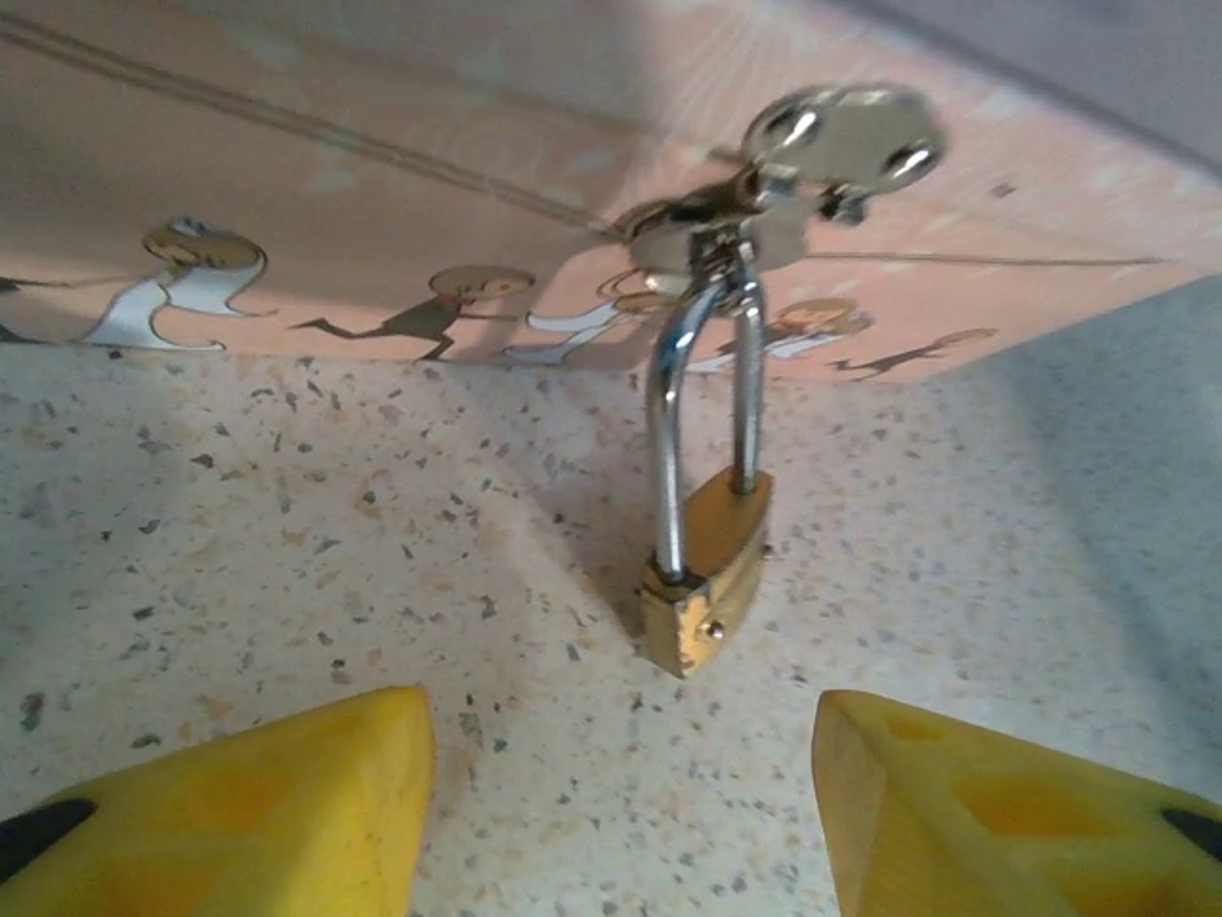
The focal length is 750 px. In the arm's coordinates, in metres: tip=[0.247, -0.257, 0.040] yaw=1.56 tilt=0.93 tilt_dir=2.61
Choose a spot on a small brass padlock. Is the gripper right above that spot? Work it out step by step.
Small brass padlock: pixel (711, 579)
Going straight down, the gripper lands at: (514, 719)
Gap right in the picture ~ 0.020 m
Gap up in the picture ~ 0.021 m
Picture right, in the arm's axes = (cos(yaw), sin(yaw)) = (cos(1.56), sin(1.56)) = (0.011, 1.000)
Picture up, in the arm's axes = (-sin(yaw), cos(yaw)) = (-1.000, 0.011)
Move = gap right * picture right + gap up * picture up = 0.020 * (0.011, 1.000) + 0.021 * (-1.000, 0.011) = (-0.021, 0.020) m
Goal = tip + move = (0.247, -0.257) + (-0.021, 0.020) = (0.226, -0.237) m
Distance to move = sqrt((-0.021)**2 + 0.020**2) = 0.029 m
Lined up (within 0.02 m)? 0.029 >= 0.02, so no
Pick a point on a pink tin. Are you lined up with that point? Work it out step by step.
Pink tin: pixel (365, 213)
Going straight down, the gripper lands at: (514, 719)
Gap right in the picture ~ -0.042 m
Gap up in the picture ~ 0.050 m
Picture right, in the arm's axes = (cos(yaw), sin(yaw)) = (cos(1.56), sin(1.56)) = (0.011, 1.000)
Picture up, in the arm's axes = (-sin(yaw), cos(yaw)) = (-1.000, 0.011)
Move = gap right * picture right + gap up * picture up = -0.042 * (0.011, 1.000) + 0.050 * (-1.000, 0.011) = (-0.050, -0.041) m
Goal = tip + move = (0.247, -0.257) + (-0.050, -0.041) = (0.197, -0.298) m
Distance to move = sqrt((-0.050)**2 + (-0.041)**2) = 0.065 m
Lined up (within 0.02 m)? 0.065 >= 0.02, so no
